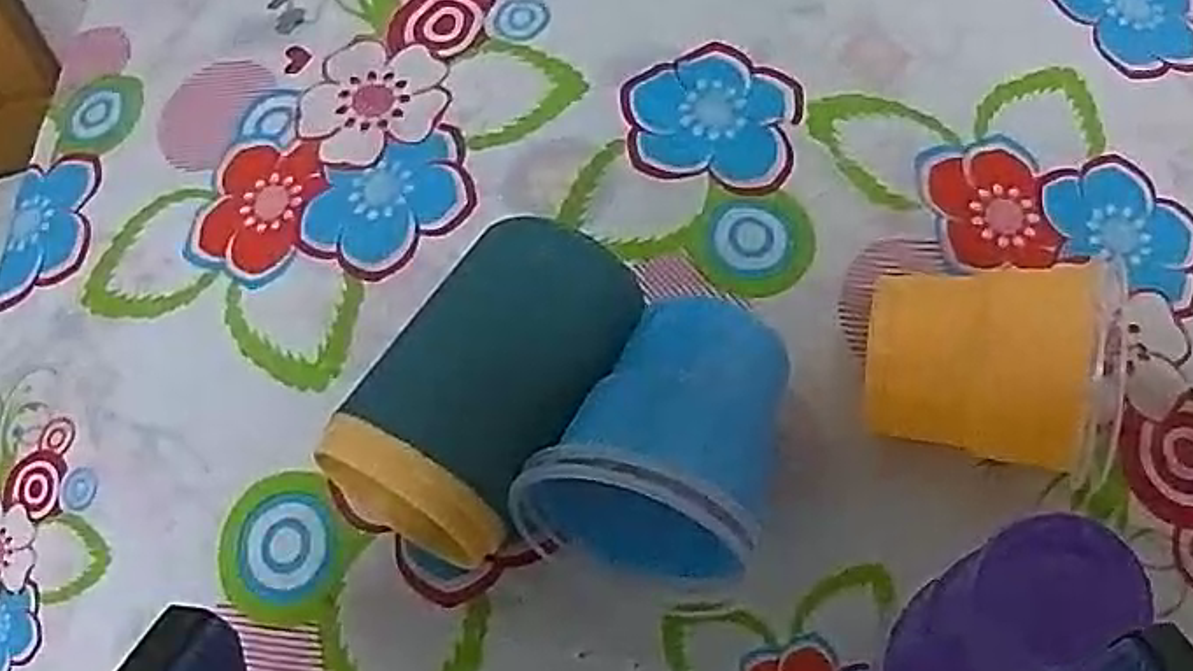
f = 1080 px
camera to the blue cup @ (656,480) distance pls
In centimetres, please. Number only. 28.4
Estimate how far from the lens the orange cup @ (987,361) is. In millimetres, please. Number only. 320
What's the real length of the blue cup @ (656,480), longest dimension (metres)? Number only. 0.092
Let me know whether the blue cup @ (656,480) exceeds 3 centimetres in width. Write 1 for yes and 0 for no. 1
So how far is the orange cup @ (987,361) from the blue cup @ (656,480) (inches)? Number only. 4.4
